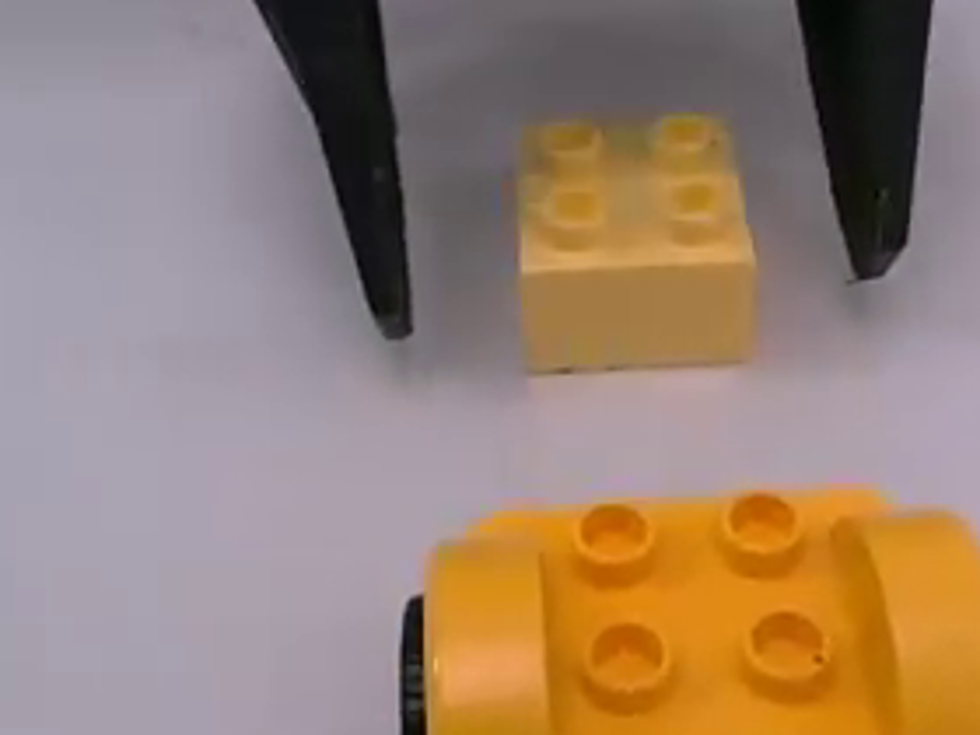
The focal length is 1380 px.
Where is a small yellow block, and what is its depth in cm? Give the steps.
Location: (638, 274)
Endpoints: (524, 248), (751, 236)
Apparent size = sqrt((751 - 524)^2 + (248 - 236)^2) = 227 px
Real size: about 3.1 cm
Depth = focal length * real size / apparent size = 1380 * 3.1 / 227 = 18.8 cm
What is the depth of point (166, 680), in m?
0.17
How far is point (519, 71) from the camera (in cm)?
25.1
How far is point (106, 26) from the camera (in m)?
0.27
